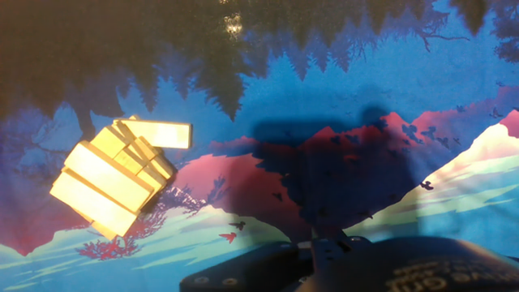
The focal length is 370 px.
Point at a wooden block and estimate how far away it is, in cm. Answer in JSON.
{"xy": [103, 173], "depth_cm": 32.9}
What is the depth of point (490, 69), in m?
0.414
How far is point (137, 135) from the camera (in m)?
0.382
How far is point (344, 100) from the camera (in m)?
0.411
